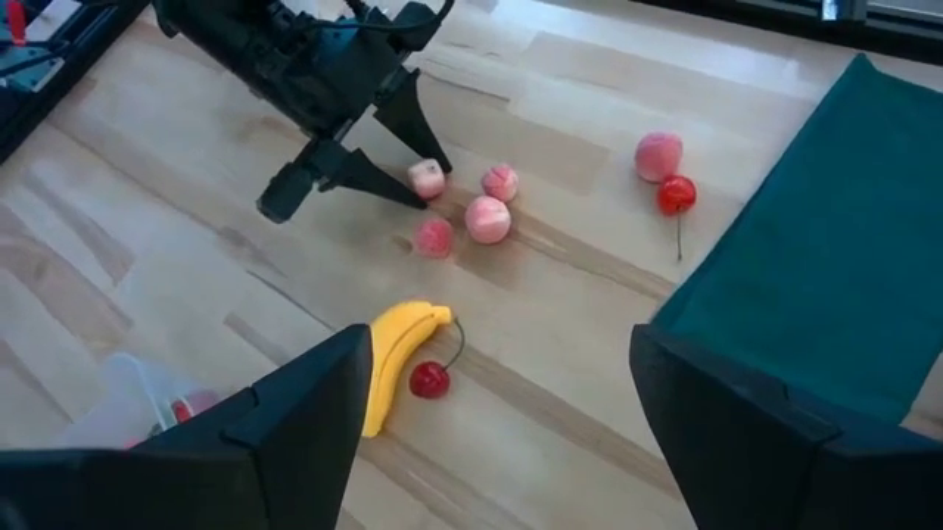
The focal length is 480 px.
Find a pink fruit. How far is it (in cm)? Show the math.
Pixel: (486, 214)
Edges: (488, 196), (488, 243)
Size in pixels = 243 − 196 = 47 px
Real size ≈ 3.3 cm
Depth = focal length × real size / size in pixels = 480 × 3.3 / 47 = 33.7 cm
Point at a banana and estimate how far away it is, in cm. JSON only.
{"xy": [407, 323], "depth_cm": 31.5}
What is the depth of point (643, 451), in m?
0.276
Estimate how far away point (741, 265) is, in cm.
29.0
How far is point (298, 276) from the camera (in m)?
0.384
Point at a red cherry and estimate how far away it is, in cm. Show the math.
Pixel: (675, 190)
Edges: (677, 175), (677, 214)
Size in pixels = 214 − 175 = 39 px
Real size ≈ 2.5 cm
Depth = focal length × real size / size in pixels = 480 × 2.5 / 39 = 30.8 cm
